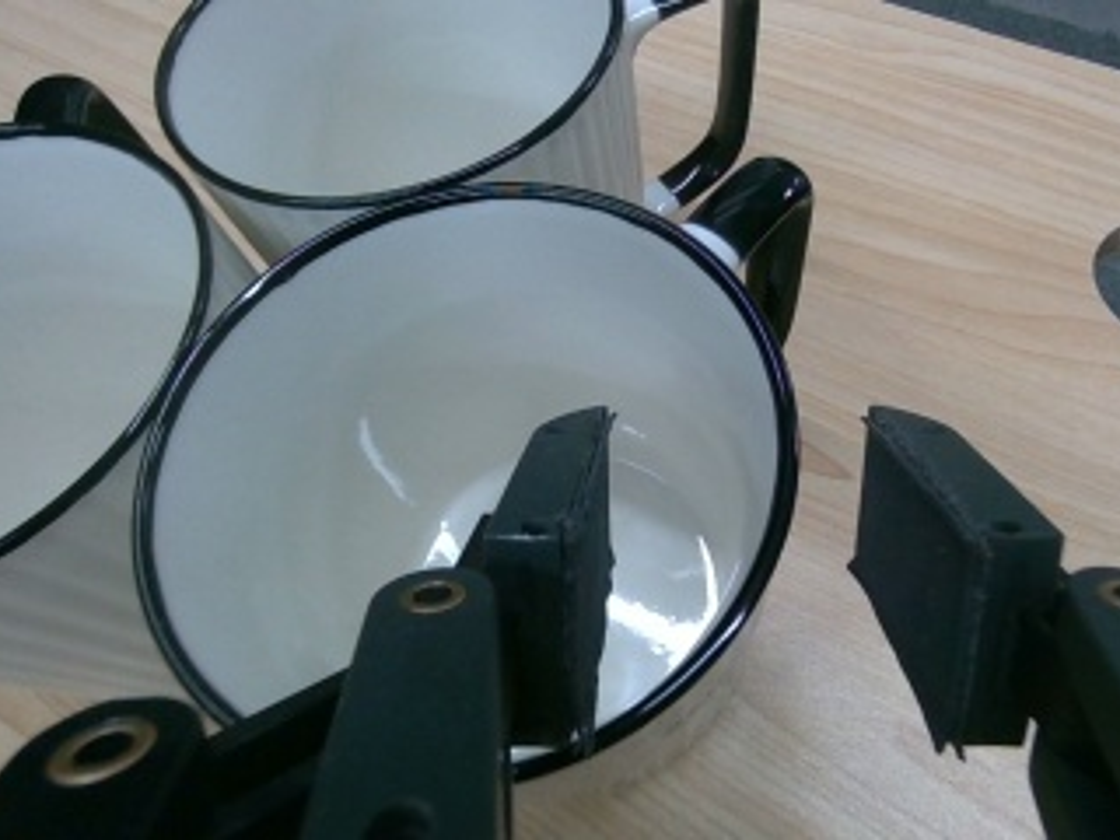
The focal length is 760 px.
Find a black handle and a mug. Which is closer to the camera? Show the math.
Black handle: at (754, 211), depth ≈ 13.5 cm
Mug: at (344, 103), depth ≈ 17.5 cm
Comparison: 13.5 < 17.5
Answer: black handle
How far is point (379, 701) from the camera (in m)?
0.056
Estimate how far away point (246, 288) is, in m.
0.113
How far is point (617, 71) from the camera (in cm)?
13.9
